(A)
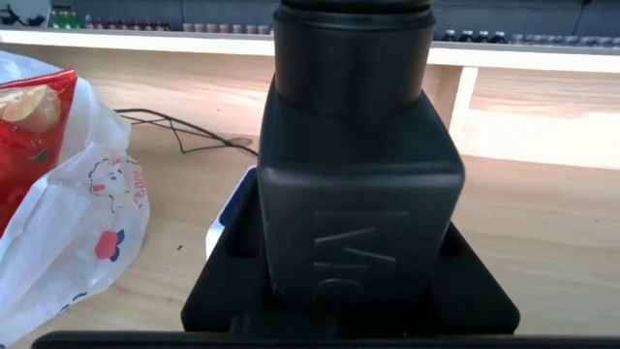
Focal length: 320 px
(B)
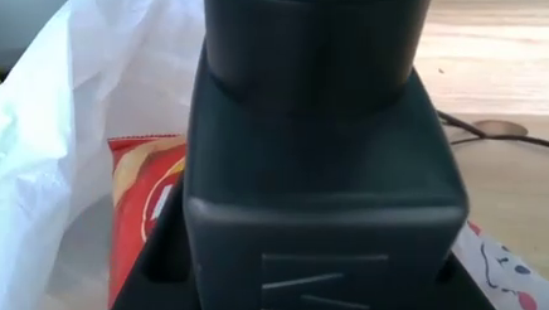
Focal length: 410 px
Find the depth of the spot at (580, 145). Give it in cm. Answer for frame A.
49.1

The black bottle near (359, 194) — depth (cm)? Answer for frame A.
5.8

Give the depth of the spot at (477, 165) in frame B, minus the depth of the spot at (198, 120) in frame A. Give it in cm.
-26.9

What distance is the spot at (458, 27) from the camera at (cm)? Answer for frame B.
40.5

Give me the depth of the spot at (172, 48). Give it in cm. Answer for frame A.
44.5

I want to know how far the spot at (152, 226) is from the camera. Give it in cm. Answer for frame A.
34.8

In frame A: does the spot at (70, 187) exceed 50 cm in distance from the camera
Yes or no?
no

